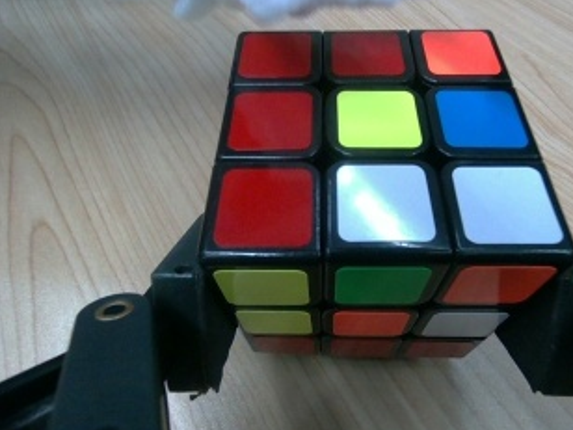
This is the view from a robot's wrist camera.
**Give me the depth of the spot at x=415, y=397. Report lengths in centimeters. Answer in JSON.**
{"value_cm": 10.8}

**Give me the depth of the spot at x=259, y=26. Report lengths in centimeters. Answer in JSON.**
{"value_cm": 21.4}

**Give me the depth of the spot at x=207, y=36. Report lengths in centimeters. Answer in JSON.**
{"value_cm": 21.1}

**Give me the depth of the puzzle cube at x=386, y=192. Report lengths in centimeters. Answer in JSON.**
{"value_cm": 5.7}

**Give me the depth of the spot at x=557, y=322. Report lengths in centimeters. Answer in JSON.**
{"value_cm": 5.8}

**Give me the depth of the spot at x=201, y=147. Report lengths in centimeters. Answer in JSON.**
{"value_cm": 16.5}

